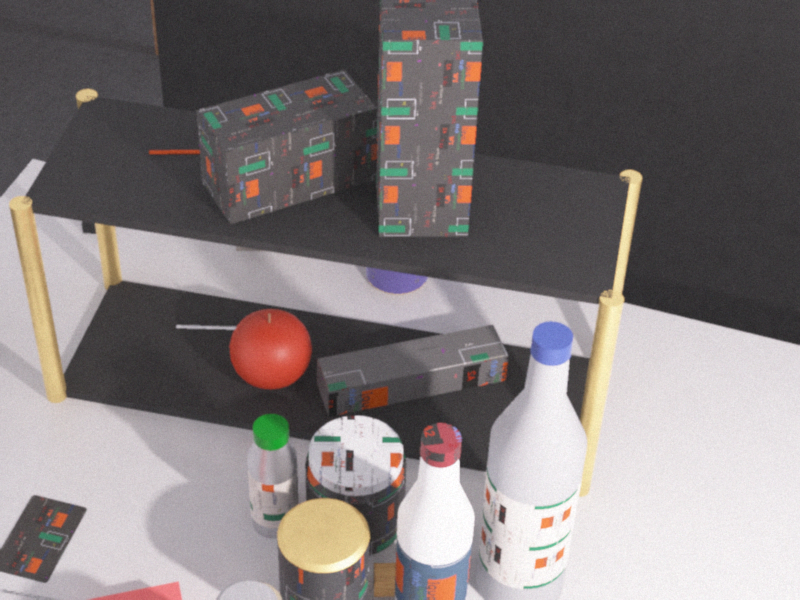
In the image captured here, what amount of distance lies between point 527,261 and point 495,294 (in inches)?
12.78

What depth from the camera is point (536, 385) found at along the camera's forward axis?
1.129 meters

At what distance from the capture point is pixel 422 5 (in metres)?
1.174

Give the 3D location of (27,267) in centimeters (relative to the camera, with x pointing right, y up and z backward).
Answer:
(-32.8, 2.9, -133.1)

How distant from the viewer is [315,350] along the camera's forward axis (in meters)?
1.500

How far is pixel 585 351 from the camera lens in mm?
1522

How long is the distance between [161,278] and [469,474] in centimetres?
40.7

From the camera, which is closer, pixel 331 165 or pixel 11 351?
pixel 331 165

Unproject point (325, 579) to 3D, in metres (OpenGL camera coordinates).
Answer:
(-0.059, -0.221, -1.195)

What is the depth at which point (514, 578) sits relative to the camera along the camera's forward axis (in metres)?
1.254

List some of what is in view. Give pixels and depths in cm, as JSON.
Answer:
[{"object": "jar", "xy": [360, 473], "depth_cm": 127.1}, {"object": "box", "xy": [287, 145], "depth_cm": 125.3}]

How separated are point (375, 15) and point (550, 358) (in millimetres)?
863

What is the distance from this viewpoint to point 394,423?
1.433 meters

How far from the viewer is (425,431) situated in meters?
1.132

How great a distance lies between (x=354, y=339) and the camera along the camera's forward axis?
4.963 ft

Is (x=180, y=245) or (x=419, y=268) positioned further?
(x=180, y=245)

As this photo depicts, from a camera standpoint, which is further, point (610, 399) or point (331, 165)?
point (610, 399)

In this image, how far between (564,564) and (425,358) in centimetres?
26.7
